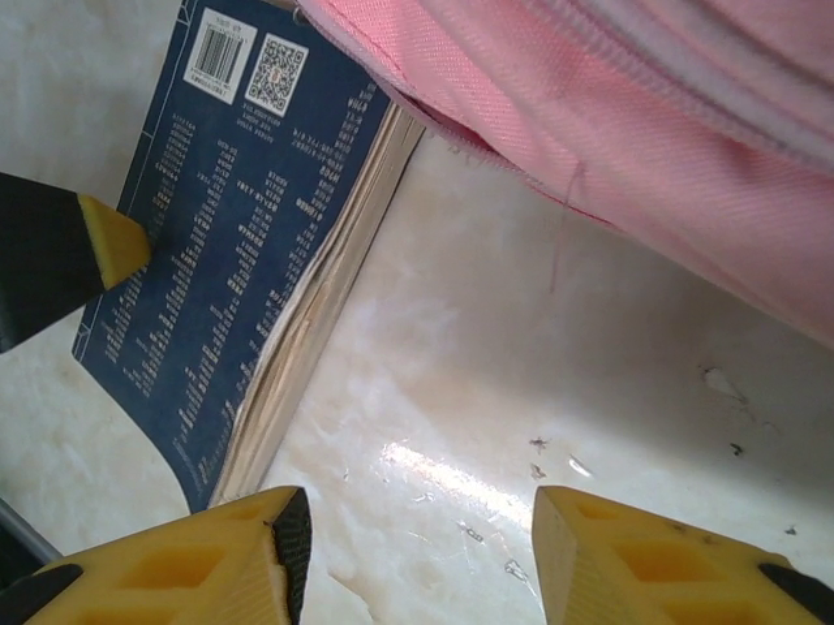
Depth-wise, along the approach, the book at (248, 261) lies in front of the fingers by 12.3 centimeters.
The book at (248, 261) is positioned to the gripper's left.
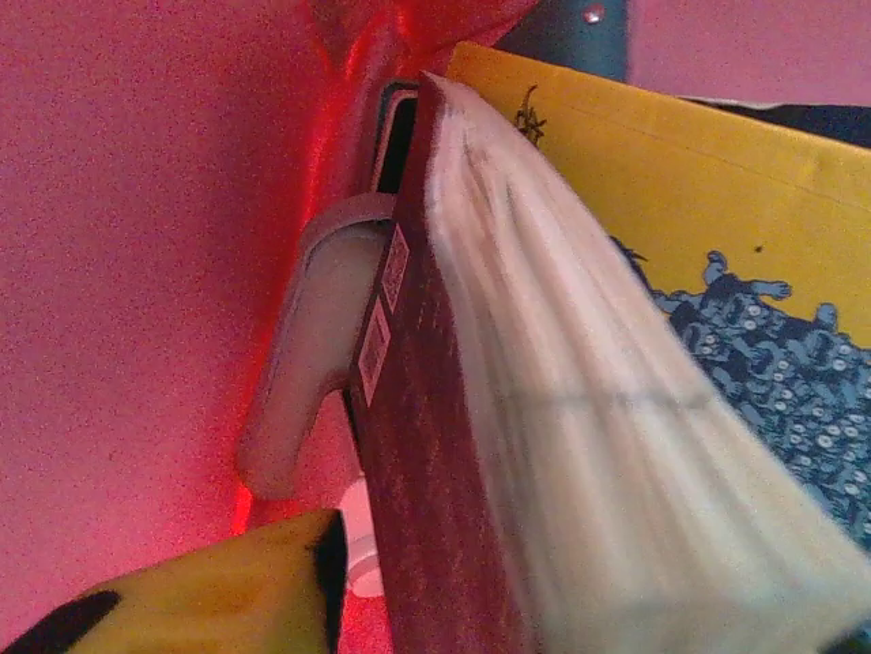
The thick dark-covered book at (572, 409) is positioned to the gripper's right.
